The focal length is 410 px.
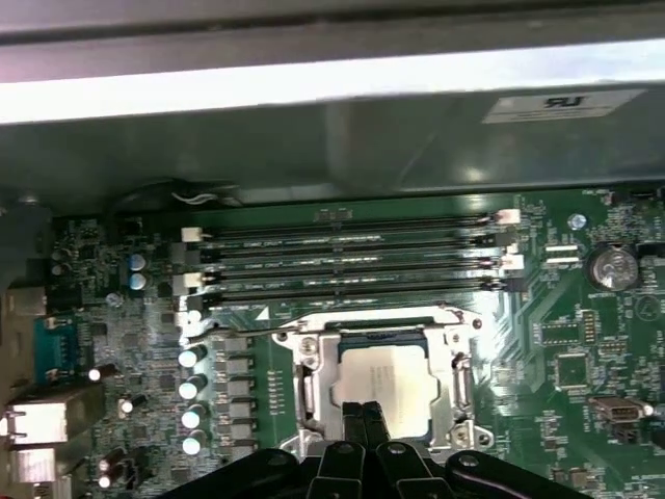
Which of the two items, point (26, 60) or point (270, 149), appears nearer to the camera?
point (26, 60)

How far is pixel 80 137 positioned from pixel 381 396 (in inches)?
6.13

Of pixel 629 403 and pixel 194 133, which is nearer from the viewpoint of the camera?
pixel 194 133

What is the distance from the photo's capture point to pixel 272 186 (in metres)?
0.180

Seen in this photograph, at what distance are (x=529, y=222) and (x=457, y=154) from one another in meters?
0.087

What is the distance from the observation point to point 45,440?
6.72 inches

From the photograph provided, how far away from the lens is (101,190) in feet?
0.524

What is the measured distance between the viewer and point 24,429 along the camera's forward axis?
0.171 meters

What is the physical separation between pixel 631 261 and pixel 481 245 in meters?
0.071

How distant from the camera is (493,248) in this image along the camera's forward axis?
19.2 cm

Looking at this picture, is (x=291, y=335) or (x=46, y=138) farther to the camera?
(x=291, y=335)

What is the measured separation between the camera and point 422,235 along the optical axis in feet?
0.647

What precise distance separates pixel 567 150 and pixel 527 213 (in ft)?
0.219

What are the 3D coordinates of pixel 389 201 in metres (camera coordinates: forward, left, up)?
(0.199, -0.028, 0.026)

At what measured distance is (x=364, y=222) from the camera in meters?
0.199

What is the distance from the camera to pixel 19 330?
0.180 m

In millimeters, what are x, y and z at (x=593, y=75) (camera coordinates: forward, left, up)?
(53, -34, 23)
